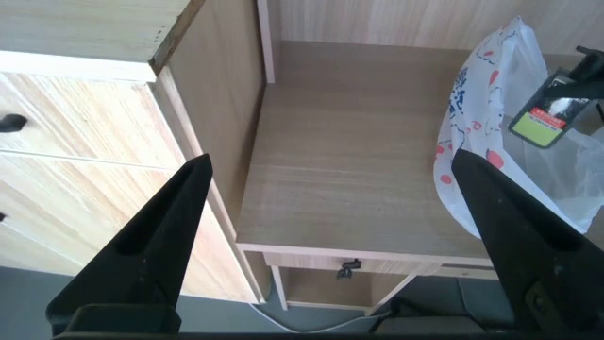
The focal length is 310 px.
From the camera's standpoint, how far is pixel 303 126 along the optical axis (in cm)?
54.5

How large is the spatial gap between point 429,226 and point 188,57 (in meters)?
0.370

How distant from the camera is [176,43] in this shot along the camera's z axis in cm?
27.2

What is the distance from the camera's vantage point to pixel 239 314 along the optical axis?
3.369 feet

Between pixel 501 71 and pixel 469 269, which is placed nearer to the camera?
pixel 501 71

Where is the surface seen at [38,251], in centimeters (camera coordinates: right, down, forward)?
(-64.9, 18.4, 79.5)

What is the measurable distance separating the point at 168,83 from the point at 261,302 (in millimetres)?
899

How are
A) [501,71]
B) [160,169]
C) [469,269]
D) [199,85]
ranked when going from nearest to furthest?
[199,85]
[160,169]
[501,71]
[469,269]

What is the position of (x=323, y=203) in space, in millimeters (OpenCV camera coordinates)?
(36, 38, 461)

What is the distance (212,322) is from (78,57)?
954 mm

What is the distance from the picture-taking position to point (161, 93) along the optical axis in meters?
0.274

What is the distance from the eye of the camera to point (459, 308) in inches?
40.92

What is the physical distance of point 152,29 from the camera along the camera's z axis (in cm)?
26.0

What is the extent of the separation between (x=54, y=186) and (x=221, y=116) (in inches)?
10.07

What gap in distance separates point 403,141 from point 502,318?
86.4cm

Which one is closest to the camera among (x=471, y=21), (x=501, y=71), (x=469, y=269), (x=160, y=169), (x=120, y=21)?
(x=120, y=21)

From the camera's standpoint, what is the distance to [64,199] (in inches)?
18.63

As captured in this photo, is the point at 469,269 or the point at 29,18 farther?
the point at 469,269

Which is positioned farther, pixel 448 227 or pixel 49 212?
pixel 49 212

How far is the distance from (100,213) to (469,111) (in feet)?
1.911

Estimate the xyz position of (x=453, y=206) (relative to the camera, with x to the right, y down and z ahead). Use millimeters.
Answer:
(204, 38, 414)

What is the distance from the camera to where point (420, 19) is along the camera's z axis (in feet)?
2.037

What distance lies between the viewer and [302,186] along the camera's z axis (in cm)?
47.7
